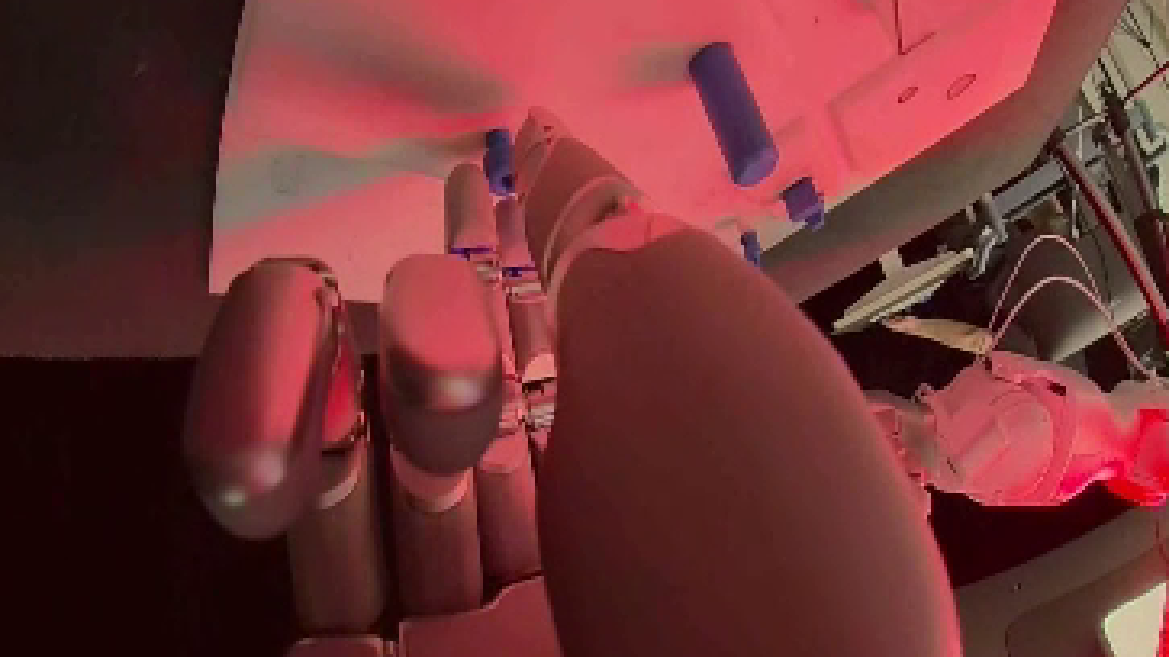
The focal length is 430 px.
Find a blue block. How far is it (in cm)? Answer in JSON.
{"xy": [745, 143], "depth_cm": 12.3}
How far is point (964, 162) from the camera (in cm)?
37.7
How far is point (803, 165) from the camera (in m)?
0.25
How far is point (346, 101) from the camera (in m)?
0.11
